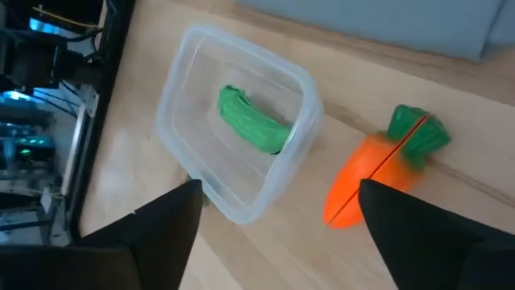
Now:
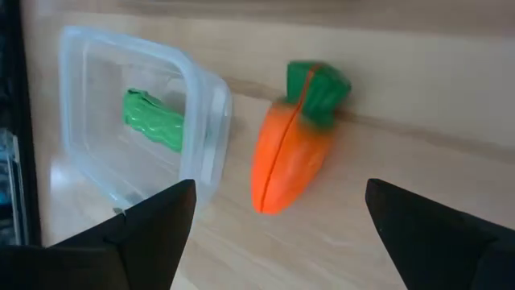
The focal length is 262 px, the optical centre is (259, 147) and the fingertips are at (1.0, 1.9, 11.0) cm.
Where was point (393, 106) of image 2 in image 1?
[481, 165]
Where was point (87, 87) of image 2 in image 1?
[189, 75]
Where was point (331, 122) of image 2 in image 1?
[421, 165]
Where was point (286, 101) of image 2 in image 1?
[387, 137]
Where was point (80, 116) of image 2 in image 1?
[176, 97]
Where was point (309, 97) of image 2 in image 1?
[412, 139]
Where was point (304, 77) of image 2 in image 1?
[414, 122]
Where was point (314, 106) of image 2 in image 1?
[413, 148]
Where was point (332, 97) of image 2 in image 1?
[432, 144]
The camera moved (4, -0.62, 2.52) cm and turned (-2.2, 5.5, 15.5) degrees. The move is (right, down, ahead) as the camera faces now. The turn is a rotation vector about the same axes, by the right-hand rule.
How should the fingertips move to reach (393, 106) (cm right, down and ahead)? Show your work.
Match in image 1: (481, 165)
Lens distortion: small
With the camera's turn undone = (481, 165) rotated by (2.2, -5.5, -15.5) degrees = (437, 102)
Shift in x = 437 - 393 = 44 px
Pixels from centre = 437 - 259 = 178 px
Depth = (focal length * move right - pixels from centre * move ahead) / shift = (262 * 4 - 178 * 2.52) / 44 = (1048 - 448.56) / 44 = 599.44 / 44 = 13.6 cm
Right of the camera = (x - centre x) * depth / focal length = (393 - 259) * 13.6 / 262 = 7.0 cm
Down from the camera = (y - centre y) * depth / focal length = (106 - 147) * 13.6 / 262 = -2.1 cm
From the fingertips = (right, down, depth) - fingertips = (7.0, -2.1, 13.6) - (1.0, 1.9, 11.0) = (6.0, -4.0, 2.6) cm
Between the fingers? no
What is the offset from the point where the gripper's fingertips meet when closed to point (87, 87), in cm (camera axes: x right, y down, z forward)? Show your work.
Match in image 1: (189, 75)
Lens distortion: small
With the camera's turn undone = (189, 75) rotated by (2.2, -5.5, -15.5) degrees = (142, 87)
Shift in x = 142 - 87 = 55 px
Pixels from centre = 142 - 259 = -117 px
Depth = (focal length * move right - pixels from centre * move ahead) / shift = (262 * 4 - (-117) * 2.52) / 55 = (1048 - (-294.84)) / 55 = 1342.84 / 55 = 24.4 cm
Right of the camera: about -16.3 cm
Down from the camera: about -5.7 cm
From the fingertips = (right, down, depth) - fingertips = (-16.3, -5.7, 24.4) - (1.0, 1.9, 11.0) = (-17.3, -7.6, 13.4) cm
Between the fingers? no
